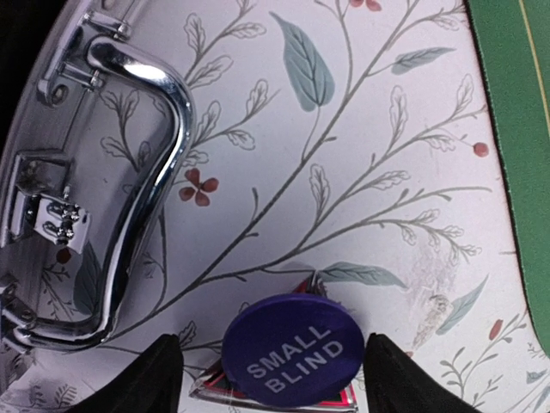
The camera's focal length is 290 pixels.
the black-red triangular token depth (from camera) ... 95 millimetres
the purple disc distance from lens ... 83 millimetres
